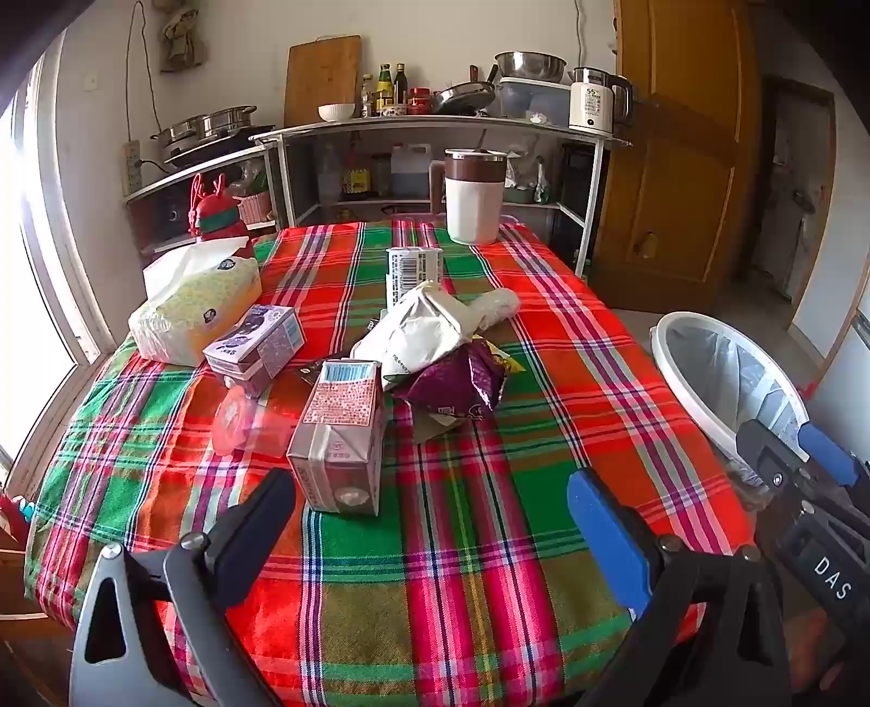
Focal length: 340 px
> If a background remover erased everything farther away than the nearer of the white-and-brown jug and the purple wrapper, would the white-and-brown jug be erased?
Yes.
> If you numbered the purple wrapper and the tissue pack from left to right, which would get number 1: the purple wrapper or the tissue pack?
The tissue pack.
